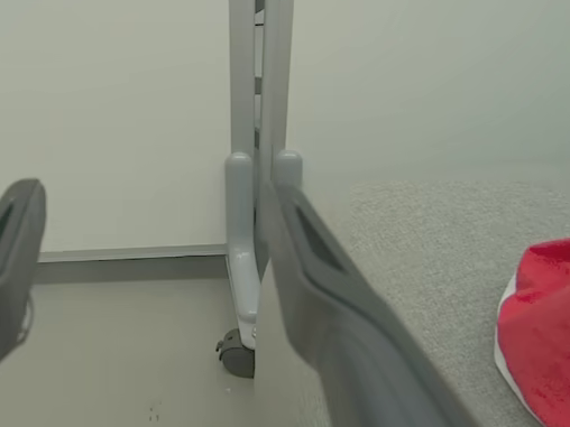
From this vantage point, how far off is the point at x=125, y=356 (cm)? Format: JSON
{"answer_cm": 75.8}
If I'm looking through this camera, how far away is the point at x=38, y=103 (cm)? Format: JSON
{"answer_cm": 69.5}
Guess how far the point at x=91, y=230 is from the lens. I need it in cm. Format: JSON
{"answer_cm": 81.5}
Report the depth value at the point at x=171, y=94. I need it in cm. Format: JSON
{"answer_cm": 72.8}
